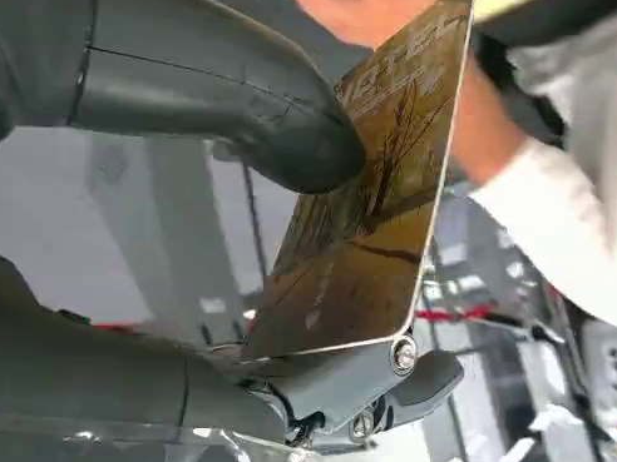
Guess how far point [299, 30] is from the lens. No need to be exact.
Roughly 171 cm.
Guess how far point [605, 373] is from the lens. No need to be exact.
Roughly 157 cm.
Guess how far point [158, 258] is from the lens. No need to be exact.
Roughly 110 cm.
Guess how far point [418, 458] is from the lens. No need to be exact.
Roughly 511 cm.
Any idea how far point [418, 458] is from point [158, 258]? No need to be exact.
I get 475 cm.
